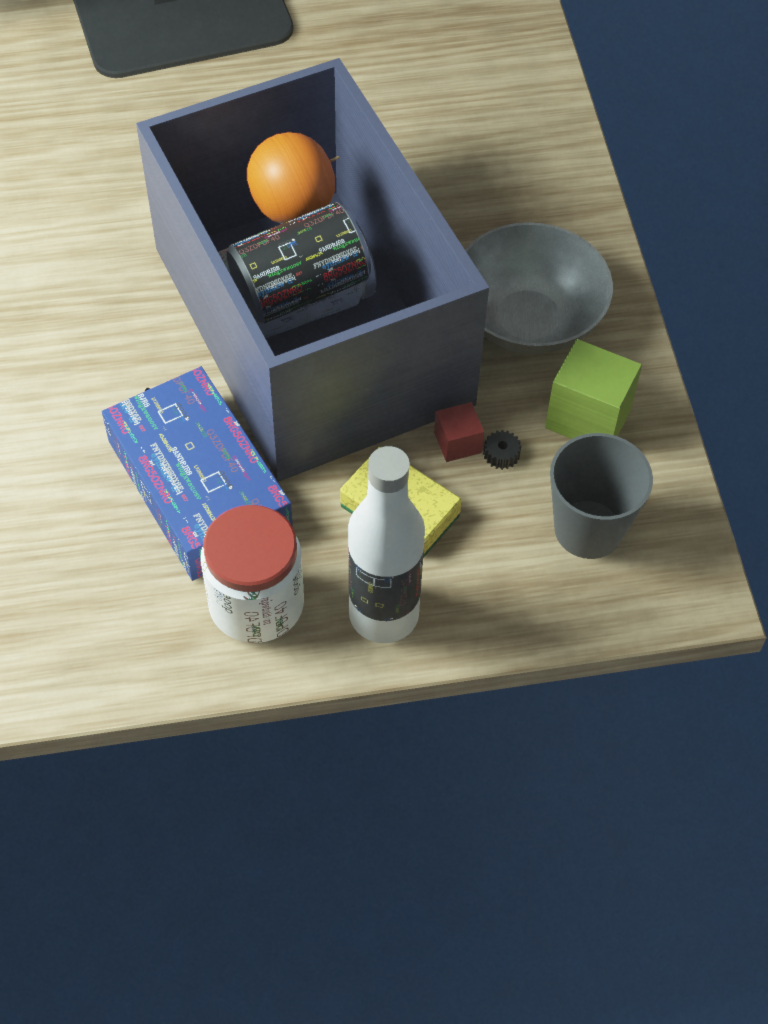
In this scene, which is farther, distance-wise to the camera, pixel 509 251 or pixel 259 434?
pixel 509 251

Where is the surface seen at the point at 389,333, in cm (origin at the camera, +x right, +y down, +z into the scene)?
(0.5, -14.8, 131.6)

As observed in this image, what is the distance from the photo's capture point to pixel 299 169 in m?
1.385

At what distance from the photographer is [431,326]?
1335 millimetres

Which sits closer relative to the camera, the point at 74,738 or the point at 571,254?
the point at 74,738

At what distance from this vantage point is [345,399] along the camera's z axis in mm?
1366

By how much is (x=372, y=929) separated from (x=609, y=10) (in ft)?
5.743

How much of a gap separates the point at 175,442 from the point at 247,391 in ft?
0.256

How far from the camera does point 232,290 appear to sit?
132.1 cm

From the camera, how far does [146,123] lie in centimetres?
141.9

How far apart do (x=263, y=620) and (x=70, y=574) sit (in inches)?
7.45

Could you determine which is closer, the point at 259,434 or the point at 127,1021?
the point at 259,434

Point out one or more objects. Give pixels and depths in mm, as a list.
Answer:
- jar (253, 573): 1259 mm
- bowl (540, 286): 1541 mm

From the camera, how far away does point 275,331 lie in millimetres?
1469

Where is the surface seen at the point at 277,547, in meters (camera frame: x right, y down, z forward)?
(-0.085, 0.028, 1.271)

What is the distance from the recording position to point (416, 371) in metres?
1.380

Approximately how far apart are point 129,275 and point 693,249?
131.6cm

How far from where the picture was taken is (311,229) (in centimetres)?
137.3
